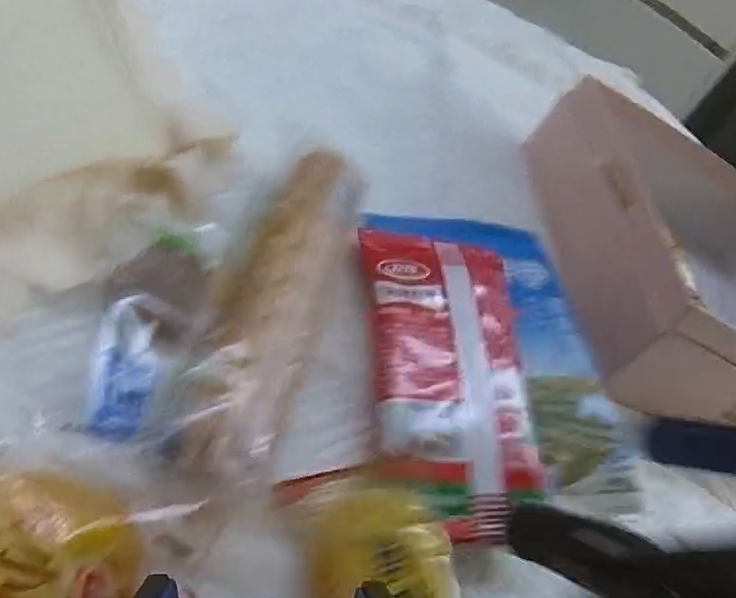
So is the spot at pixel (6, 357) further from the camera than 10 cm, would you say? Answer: yes
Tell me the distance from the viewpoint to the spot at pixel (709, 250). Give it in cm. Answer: 50.3
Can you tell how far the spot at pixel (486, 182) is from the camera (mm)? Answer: 397
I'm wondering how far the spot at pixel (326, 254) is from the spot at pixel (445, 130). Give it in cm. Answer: 19.2
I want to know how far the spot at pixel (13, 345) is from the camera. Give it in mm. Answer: 201
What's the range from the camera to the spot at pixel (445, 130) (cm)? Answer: 41.3
